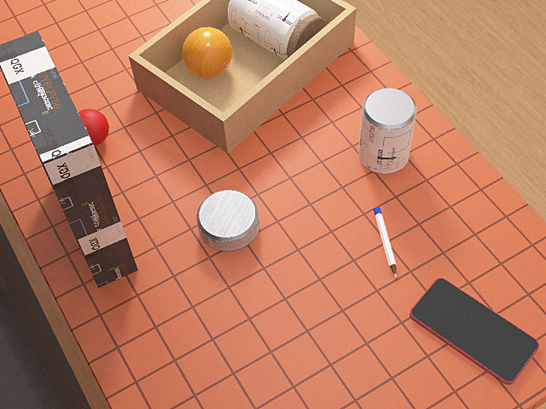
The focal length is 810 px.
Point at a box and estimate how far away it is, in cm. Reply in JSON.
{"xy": [66, 157], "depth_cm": 86.7}
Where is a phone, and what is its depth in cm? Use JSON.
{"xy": [474, 331], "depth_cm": 102.4}
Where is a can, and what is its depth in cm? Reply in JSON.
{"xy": [386, 130], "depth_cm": 109.0}
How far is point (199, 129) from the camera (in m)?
1.222
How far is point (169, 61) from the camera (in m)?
1.293
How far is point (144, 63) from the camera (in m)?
1.214
